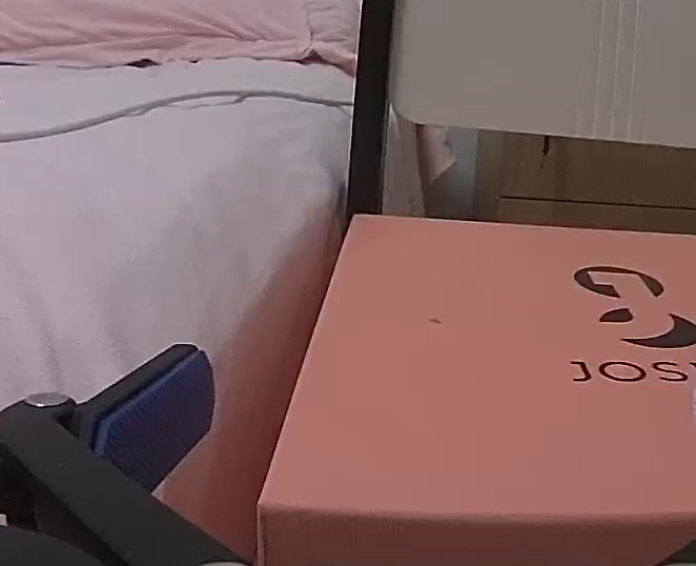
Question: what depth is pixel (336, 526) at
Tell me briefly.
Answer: 21.1 centimetres.

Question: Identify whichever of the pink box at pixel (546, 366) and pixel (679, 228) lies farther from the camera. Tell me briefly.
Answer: It's pixel (679, 228).

